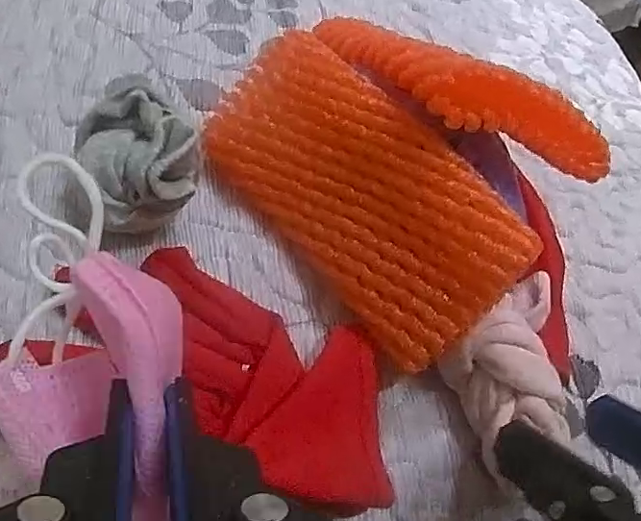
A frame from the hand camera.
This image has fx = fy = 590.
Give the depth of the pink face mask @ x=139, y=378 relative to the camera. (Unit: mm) Looks like 110 millimeters.
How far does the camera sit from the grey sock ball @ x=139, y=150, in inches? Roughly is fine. About 7 inches from the camera.
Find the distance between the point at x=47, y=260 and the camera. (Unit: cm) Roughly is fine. 20 centimeters.
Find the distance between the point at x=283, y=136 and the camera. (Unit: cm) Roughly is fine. Looks like 22 centimeters.
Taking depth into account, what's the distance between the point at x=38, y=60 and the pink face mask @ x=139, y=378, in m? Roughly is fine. Best guess: 0.21 meters.
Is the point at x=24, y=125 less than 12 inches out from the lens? yes
